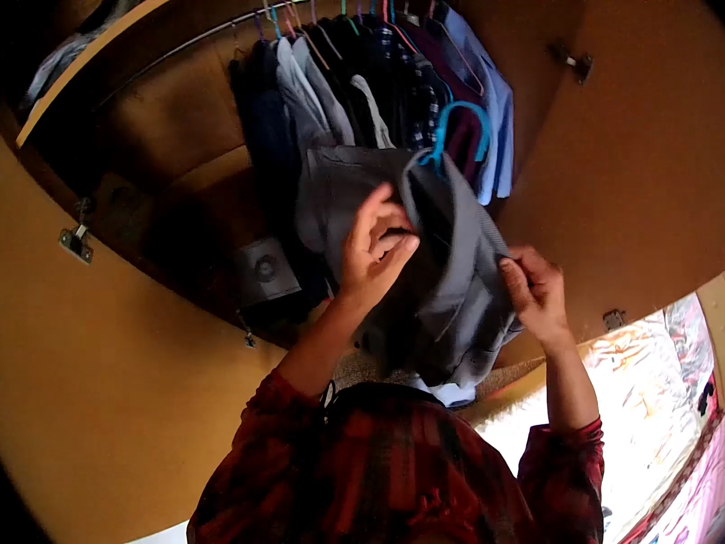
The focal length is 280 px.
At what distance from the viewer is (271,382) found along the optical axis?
0.322 meters

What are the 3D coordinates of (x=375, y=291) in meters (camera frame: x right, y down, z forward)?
(0.013, 0.021, 0.296)

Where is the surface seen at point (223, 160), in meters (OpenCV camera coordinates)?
(-0.483, -0.382, 0.816)

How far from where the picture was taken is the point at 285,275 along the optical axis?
1157mm

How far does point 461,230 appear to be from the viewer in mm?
236

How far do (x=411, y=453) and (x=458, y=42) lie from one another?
26.10 inches

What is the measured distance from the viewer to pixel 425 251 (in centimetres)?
33.8

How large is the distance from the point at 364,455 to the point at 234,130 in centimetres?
89.1

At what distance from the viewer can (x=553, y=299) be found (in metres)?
0.227

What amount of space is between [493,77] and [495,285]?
406 millimetres

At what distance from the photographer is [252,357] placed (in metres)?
0.665

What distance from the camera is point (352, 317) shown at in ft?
1.035

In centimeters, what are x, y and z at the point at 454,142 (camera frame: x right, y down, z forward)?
(17.3, -24.9, 47.1)

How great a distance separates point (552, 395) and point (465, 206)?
26.9 centimetres

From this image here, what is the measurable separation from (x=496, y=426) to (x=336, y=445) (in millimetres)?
754

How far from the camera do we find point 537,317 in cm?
23.5

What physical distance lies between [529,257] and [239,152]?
0.882m

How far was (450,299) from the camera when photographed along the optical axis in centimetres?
29.2
